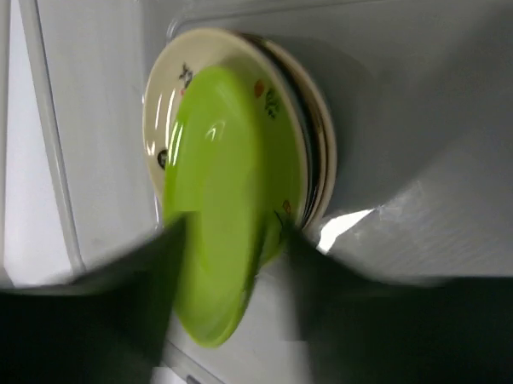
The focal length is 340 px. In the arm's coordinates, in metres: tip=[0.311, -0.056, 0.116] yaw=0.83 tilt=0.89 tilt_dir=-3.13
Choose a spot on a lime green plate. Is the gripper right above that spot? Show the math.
Lime green plate: pixel (215, 174)
Where the gripper would land: (245, 215)
Gap right in the image ≈ -0.028 m
Gap up in the image ≈ 0.013 m
Image right, in the arm's axes = (cos(yaw), sin(yaw)) = (cos(0.83), sin(0.83)) = (0.675, 0.738)
Image up, in the arm's axes = (-sin(yaw), cos(yaw)) = (-0.738, 0.675)
Move = gap right × image right + gap up × image up = -0.028 × (0.675, 0.738) + 0.013 × (-0.738, 0.675) = (-0.028, -0.012) m
Target = tip + move = (0.311, -0.056) + (-0.028, -0.012) = (0.283, -0.068) m
Distance to move = √((-0.028)² + (-0.012)²) = 0.030 m
Lined up (within 0.02 m)? 0.030 ≥ 0.02, so no
